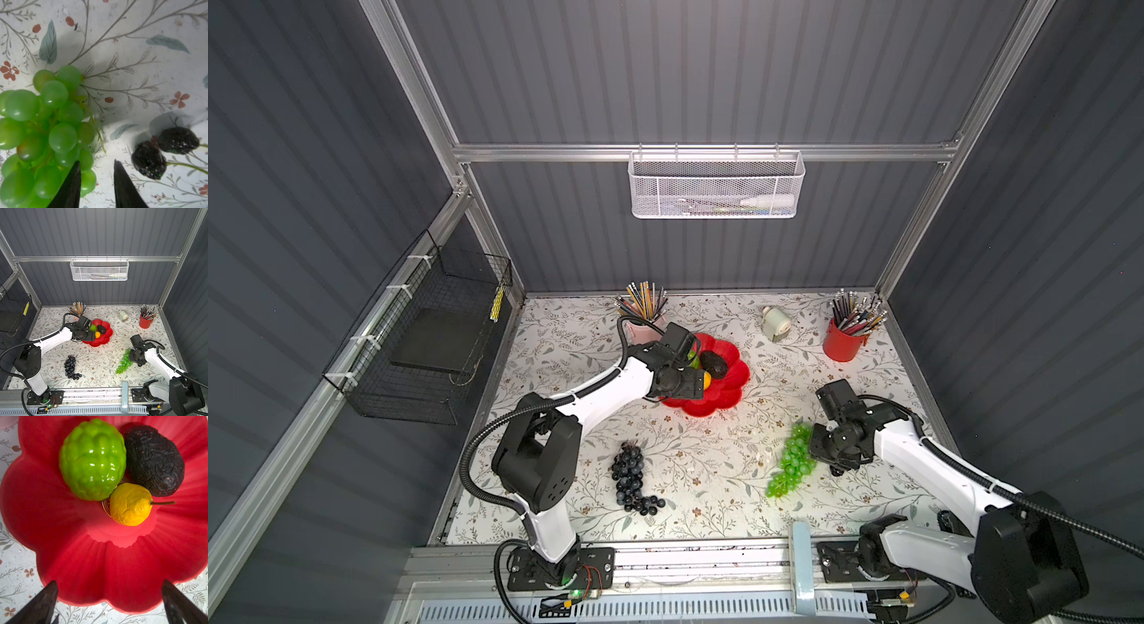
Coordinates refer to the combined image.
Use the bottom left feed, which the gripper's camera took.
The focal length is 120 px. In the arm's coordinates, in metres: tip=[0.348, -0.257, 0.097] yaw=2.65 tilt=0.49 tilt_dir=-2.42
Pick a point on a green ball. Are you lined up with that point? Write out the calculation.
Green ball: pixel (93, 458)
Going straight down, the gripper lands at: (98, 559)
Offset right in the image ≈ -0.012 m
Offset up in the image ≈ 0.098 m
Image right, in the arm's axes = (cos(yaw), sin(yaw)) = (cos(2.65), sin(2.65)) = (-0.882, 0.472)
Image up, in the arm's axes = (-sin(yaw), cos(yaw)) = (-0.472, -0.882)
Move = offset right * image right + offset up * image up = -0.012 * (-0.882, 0.472) + 0.098 * (-0.472, -0.882) = (-0.036, -0.092) m
New position = tip + move = (0.348, -0.257) + (-0.036, -0.092) = (0.312, -0.349) m
Distance to move = sqrt((-0.036)^2 + (-0.092)^2) = 0.099 m
Lined up (within 0.02 m)? 0.099 >= 0.02, so no
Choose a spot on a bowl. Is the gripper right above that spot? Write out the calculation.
Bowl: pixel (68, 560)
Going straight down, the gripper lands at: (98, 559)
Offset right in the image ≈ -0.038 m
Offset up in the image ≈ 0.005 m
Image right, in the arm's axes = (cos(yaw), sin(yaw)) = (cos(2.65), sin(2.65)) = (-0.882, 0.472)
Image up, in the arm's axes = (-sin(yaw), cos(yaw)) = (-0.472, -0.882)
Move = offset right * image right + offset up * image up = -0.038 * (-0.882, 0.472) + 0.005 * (-0.472, -0.882) = (0.031, -0.022) m
New position = tip + move = (0.348, -0.257) + (0.031, -0.022) = (0.379, -0.279) m
Distance to move = sqrt(0.031^2 + (-0.022)^2) = 0.038 m
Lined up (within 0.02 m)? 0.038 >= 0.02, so no
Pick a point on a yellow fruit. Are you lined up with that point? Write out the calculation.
Yellow fruit: pixel (130, 504)
Going straight down, the gripper lands at: (98, 559)
Offset right in the image ≈ 0.029 m
Offset up in the image ≈ 0.066 m
Image right, in the arm's axes = (cos(yaw), sin(yaw)) = (cos(2.65), sin(2.65)) = (-0.882, 0.472)
Image up, in the arm's axes = (-sin(yaw), cos(yaw)) = (-0.472, -0.882)
Move = offset right * image right + offset up * image up = 0.029 * (-0.882, 0.472) + 0.066 * (-0.472, -0.882) = (-0.057, -0.045) m
New position = tip + move = (0.348, -0.257) + (-0.057, -0.045) = (0.291, -0.302) m
Distance to move = sqrt((-0.057)^2 + (-0.045)^2) = 0.073 m
Lined up (within 0.02 m)? 0.073 >= 0.02, so no
